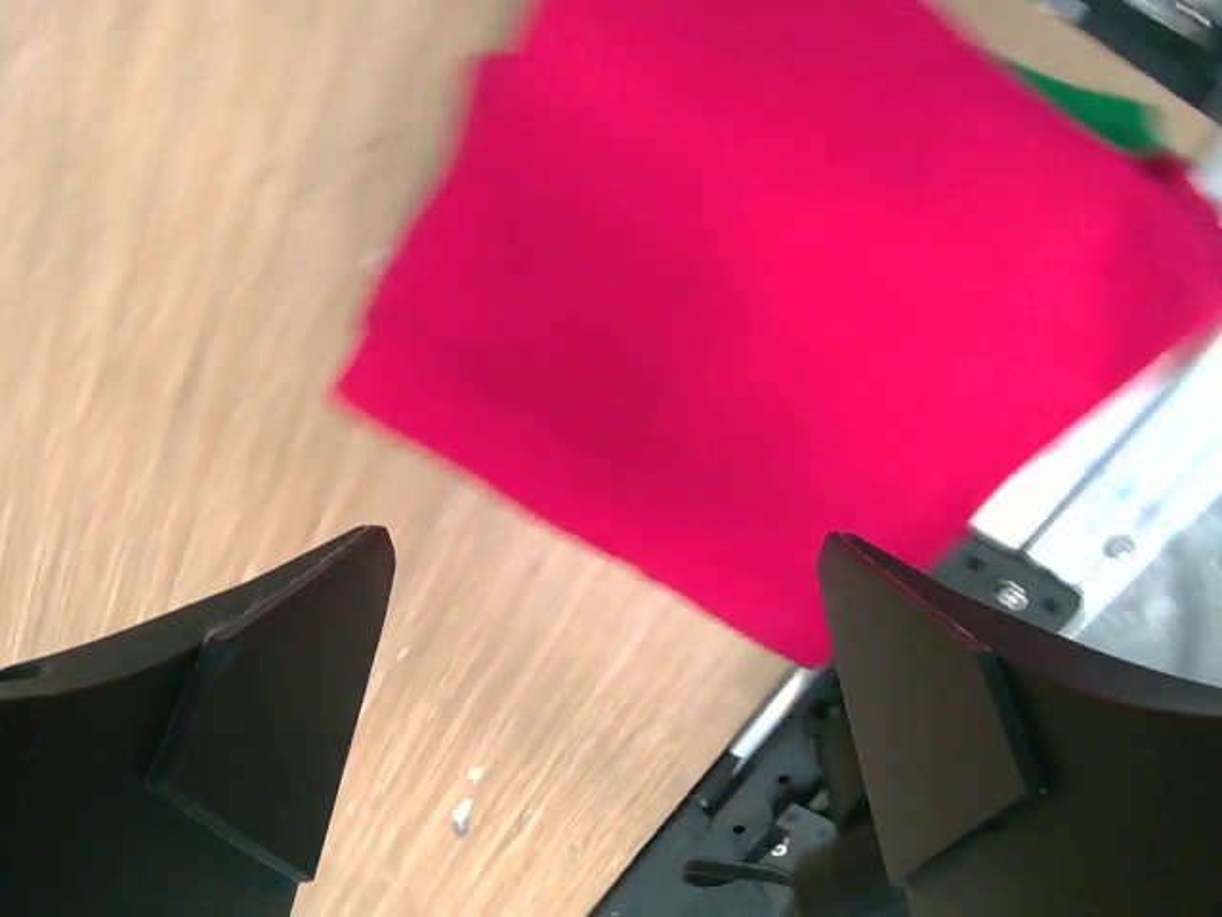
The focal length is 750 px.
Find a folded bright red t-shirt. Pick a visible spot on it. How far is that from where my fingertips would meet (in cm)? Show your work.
Where the fingertips would meet: pixel (599, 548), depth ≈ 14.9 cm
Folded bright red t-shirt: pixel (802, 287), depth ≈ 26.0 cm
Forward = object depth - fingertip depth = 26.0 - 14.9 = 11.1 cm
Right of the fingertips ≈ 6.9 cm
Down from the fingertips ≈ -7.7 cm
Distance = sqrt(forward^2 + right^2 + down^2) = sqrt(11.1^2 + 6.9^2 + (-7.7)^2) = 15.2 cm
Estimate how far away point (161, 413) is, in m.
0.317
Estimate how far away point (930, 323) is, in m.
0.260
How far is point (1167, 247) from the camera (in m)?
0.242
